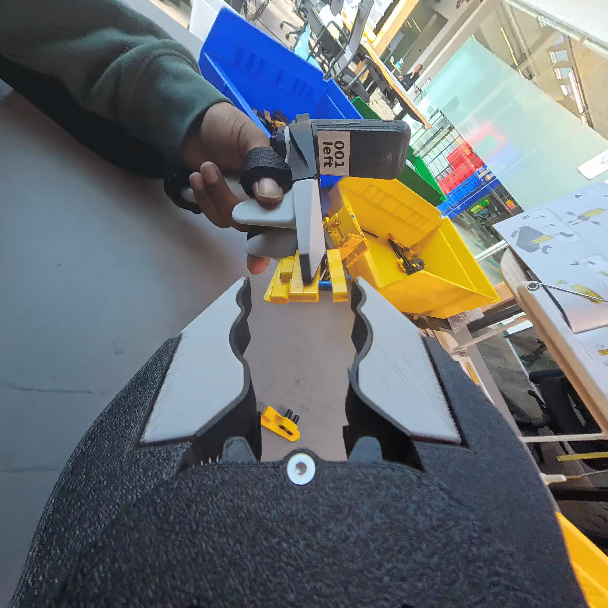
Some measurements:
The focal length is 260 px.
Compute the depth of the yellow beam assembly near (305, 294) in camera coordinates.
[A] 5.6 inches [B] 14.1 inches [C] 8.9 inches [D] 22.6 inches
A
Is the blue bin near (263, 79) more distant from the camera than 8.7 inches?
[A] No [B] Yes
B
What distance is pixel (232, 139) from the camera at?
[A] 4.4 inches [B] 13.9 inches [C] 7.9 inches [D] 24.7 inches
C
